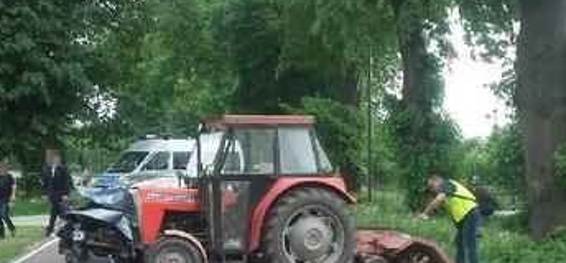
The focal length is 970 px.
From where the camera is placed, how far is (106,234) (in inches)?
508

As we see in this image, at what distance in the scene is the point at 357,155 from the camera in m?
37.2

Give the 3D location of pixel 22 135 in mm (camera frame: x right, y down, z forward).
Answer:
(-8876, 129, 32676)

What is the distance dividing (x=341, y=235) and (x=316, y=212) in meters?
0.46

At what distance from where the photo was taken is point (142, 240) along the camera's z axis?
41.0ft

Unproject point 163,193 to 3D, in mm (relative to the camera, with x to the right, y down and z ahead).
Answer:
(-1583, 818, 12828)

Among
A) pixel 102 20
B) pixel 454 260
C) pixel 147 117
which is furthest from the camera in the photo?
pixel 147 117

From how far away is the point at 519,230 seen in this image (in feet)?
79.2

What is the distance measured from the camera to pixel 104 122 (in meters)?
35.8

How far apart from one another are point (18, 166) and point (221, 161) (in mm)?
23662

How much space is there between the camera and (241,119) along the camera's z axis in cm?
1291

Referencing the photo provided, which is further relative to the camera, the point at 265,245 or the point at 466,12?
the point at 466,12

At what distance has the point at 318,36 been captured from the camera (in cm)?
3294

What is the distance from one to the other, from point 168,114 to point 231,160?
51160mm

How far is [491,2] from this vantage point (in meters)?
18.5

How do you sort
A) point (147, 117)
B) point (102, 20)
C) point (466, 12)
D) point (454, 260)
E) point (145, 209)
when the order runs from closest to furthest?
point (145, 209) → point (454, 260) → point (466, 12) → point (102, 20) → point (147, 117)

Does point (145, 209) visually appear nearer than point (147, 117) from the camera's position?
Yes

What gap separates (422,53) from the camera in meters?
30.1

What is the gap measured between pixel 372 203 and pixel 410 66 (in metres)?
5.67

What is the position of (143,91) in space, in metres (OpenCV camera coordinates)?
(-6.79, -1.97, 47.34)

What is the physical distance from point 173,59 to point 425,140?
16.3m

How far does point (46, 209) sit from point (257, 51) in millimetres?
11808

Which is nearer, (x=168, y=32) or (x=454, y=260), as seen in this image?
(x=454, y=260)
